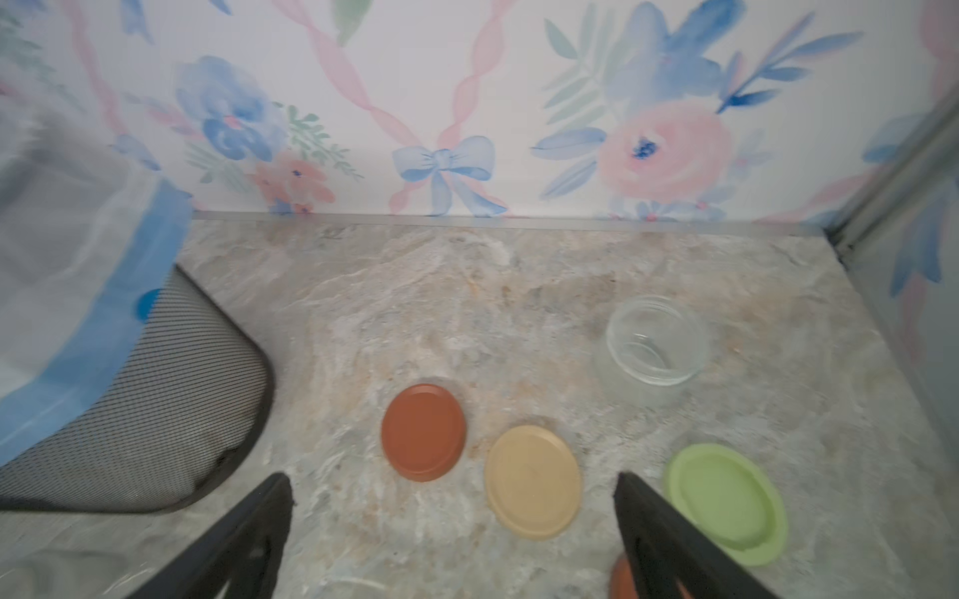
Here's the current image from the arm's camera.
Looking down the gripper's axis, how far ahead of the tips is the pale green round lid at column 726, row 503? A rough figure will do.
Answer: 4 inches
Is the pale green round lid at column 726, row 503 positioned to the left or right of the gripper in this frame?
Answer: right
